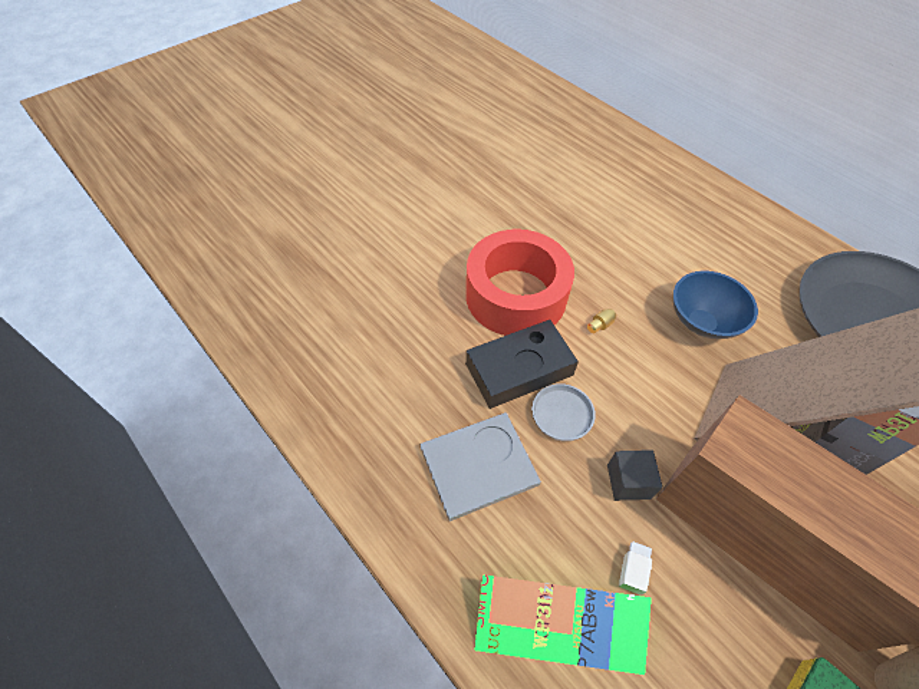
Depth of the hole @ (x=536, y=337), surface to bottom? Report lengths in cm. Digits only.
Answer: 1.0
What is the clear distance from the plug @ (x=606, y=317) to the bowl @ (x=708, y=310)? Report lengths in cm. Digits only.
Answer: 5.9
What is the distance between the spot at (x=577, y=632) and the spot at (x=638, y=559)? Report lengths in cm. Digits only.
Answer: 7.7
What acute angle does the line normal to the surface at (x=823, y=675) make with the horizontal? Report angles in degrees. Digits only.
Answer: 90
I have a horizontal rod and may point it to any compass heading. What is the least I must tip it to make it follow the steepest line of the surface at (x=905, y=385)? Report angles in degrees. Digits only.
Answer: 62
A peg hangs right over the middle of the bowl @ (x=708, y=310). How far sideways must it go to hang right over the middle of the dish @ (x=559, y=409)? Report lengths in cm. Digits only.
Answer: 20.3
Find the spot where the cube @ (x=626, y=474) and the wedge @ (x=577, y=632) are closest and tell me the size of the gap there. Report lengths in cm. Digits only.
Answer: 8.3
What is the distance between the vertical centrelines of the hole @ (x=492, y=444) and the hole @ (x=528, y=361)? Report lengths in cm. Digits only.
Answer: 8.8
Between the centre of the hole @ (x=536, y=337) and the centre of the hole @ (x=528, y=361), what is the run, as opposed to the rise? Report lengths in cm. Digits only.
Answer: 3.1
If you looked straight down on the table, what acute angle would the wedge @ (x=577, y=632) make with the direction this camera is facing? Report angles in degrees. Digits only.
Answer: 84
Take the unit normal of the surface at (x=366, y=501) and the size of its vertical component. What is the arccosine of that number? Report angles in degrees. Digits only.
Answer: 0
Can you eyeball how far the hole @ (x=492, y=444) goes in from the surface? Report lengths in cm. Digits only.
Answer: 0.3
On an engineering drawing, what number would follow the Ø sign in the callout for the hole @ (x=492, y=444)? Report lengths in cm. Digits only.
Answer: 3.7
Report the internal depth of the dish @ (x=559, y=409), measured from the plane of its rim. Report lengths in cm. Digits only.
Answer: 0.7
